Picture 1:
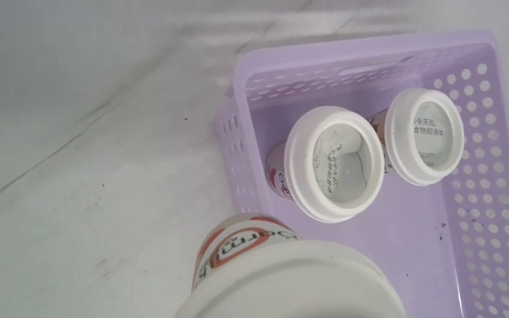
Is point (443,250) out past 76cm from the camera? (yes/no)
no
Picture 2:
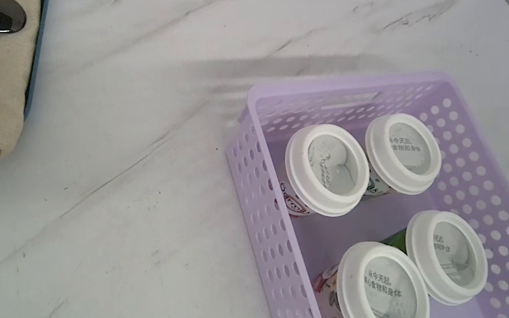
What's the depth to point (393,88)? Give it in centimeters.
37.4cm
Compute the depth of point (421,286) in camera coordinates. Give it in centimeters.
29.2cm
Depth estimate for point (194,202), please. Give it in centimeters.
32.1cm
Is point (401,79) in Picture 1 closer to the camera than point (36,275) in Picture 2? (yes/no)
no
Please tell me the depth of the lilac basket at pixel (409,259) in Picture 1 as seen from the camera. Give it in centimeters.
31.4cm
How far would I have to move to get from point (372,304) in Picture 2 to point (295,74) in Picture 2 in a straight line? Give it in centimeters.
24.4cm
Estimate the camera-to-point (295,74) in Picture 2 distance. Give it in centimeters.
43.0cm
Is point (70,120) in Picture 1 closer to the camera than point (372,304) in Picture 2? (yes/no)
yes
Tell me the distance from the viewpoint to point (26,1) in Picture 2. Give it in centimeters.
30.0cm
